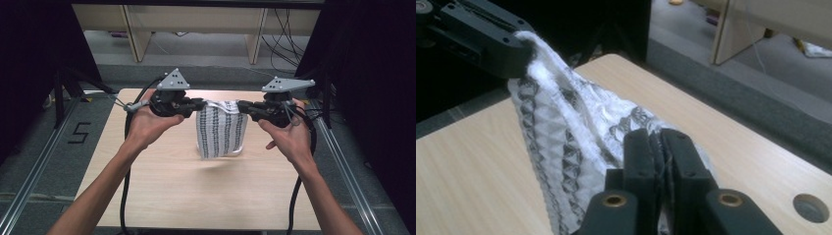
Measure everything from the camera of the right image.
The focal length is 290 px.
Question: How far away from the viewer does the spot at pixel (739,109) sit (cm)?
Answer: Depth: 154.4 cm.

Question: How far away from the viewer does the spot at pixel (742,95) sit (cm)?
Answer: Depth: 163.8 cm.

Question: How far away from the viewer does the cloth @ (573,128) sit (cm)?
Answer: Depth: 13.0 cm.

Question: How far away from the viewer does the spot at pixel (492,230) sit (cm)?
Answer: Depth: 39.7 cm.

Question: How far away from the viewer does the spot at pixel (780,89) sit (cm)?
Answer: Depth: 167.2 cm.

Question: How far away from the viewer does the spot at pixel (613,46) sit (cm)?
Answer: Depth: 170.6 cm.

